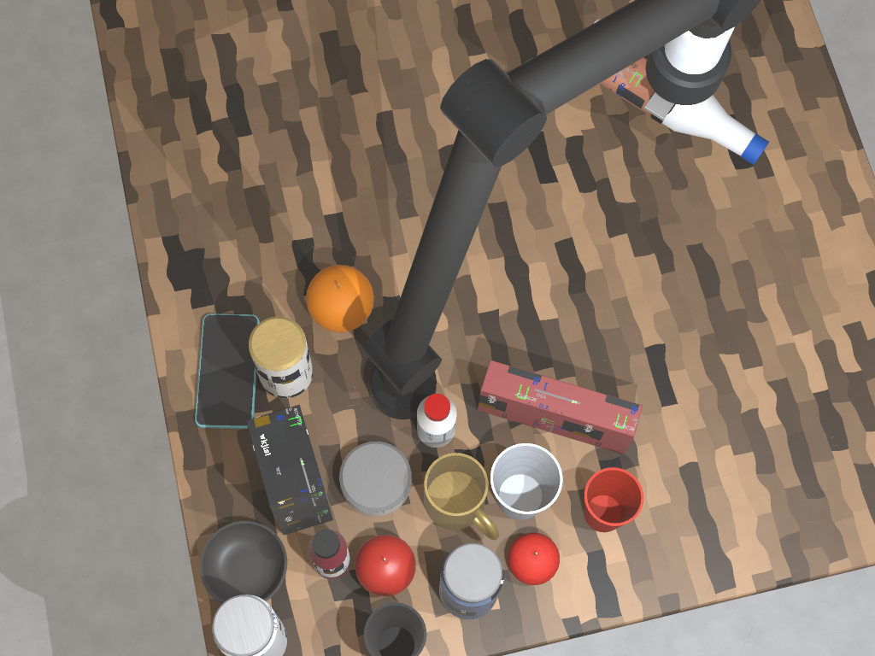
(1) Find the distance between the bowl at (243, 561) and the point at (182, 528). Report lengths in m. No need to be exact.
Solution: 0.9 metres.
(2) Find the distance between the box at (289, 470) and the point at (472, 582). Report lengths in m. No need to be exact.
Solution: 0.2 metres.
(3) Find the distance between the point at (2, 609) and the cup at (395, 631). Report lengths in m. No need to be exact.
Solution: 1.1 metres.
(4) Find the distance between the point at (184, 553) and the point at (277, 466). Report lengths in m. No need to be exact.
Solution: 1.0 metres.
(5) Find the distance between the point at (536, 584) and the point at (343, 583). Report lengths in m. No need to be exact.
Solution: 0.2 metres.
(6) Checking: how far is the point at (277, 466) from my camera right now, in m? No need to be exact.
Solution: 1.5 metres.
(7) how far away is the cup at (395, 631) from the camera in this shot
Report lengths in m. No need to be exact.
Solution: 1.6 metres.
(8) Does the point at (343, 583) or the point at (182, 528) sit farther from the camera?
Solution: The point at (182, 528).
